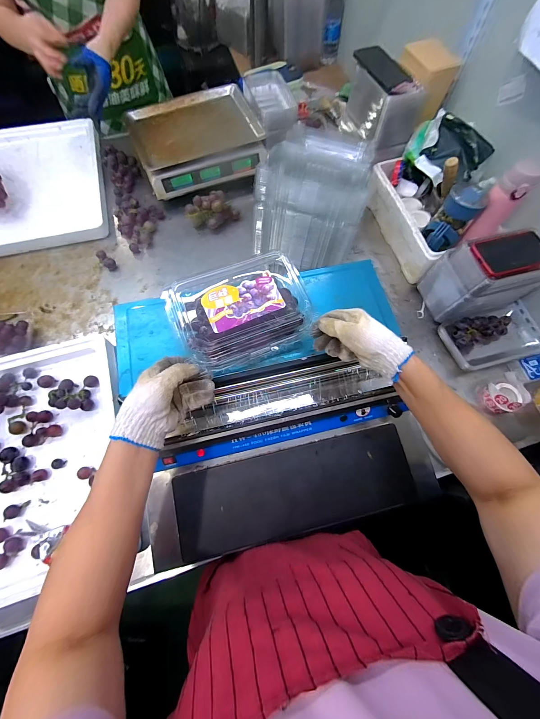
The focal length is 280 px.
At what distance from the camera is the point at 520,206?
2.067ft

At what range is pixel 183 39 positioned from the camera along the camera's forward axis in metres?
1.362

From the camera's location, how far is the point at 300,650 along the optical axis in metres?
0.206

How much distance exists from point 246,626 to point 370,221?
37.07 inches

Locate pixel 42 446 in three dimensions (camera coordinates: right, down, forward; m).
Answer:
(-0.466, 0.178, 0.566)

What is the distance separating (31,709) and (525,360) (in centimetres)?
93.5

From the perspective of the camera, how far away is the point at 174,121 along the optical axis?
2.467ft

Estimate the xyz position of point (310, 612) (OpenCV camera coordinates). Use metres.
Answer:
(0.035, 0.222, 0.243)

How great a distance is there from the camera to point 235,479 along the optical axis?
461mm

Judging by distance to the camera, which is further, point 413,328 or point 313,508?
point 413,328

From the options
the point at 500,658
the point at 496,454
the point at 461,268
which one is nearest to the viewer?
the point at 500,658

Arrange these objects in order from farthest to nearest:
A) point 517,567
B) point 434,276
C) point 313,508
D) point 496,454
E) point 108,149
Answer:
1. point 108,149
2. point 434,276
3. point 313,508
4. point 496,454
5. point 517,567

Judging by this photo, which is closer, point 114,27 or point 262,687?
point 262,687

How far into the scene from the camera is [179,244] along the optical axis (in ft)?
2.495

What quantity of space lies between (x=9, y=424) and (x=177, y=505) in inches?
16.95

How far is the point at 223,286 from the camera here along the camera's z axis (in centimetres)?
38.7

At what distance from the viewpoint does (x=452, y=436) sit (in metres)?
0.334

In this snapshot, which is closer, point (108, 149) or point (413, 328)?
point (413, 328)

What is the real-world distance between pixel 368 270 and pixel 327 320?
221 mm

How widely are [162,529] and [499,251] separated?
89.3 cm

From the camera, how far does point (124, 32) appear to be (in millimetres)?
726

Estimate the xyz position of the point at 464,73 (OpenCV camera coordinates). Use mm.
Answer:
(482, -710, 682)

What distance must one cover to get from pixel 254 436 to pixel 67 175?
3.293 feet
